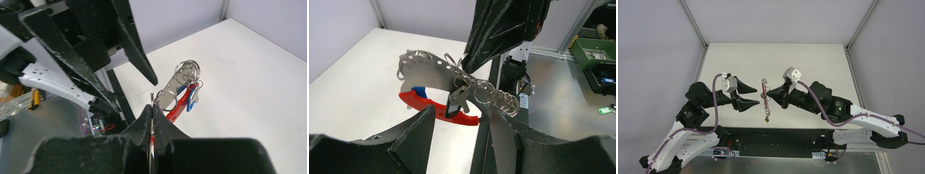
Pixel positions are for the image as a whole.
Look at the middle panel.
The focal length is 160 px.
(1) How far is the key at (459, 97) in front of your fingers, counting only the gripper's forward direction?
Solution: Roughly 0.7 in.
